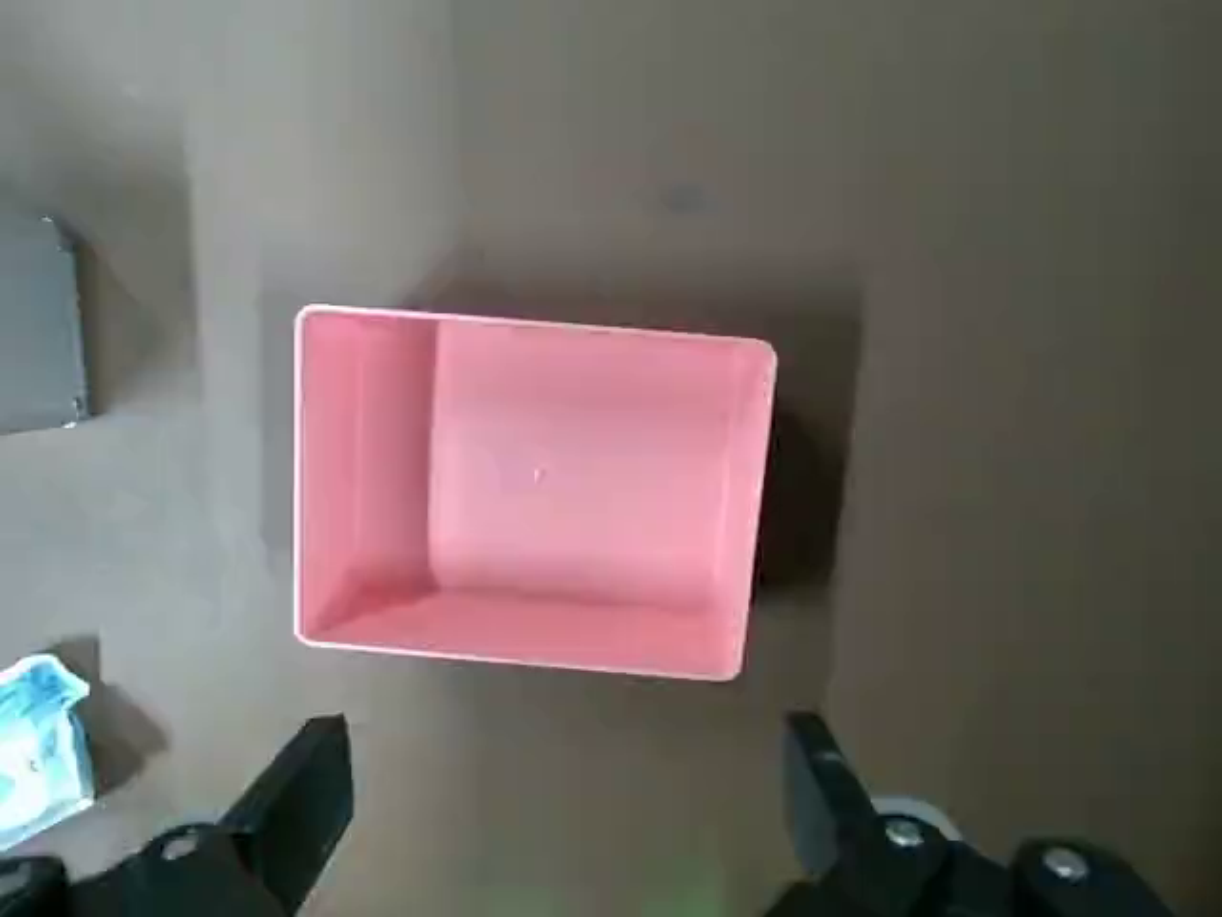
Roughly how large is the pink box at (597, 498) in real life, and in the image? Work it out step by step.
True span ≈ 32.2 cm
Endpoints: (297, 473), (759, 512)
Apparent span = √((759 − 297)² + (512 − 473)²) = 464 px
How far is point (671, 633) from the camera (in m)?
0.586
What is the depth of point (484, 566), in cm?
61.6
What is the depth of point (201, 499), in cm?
61.9
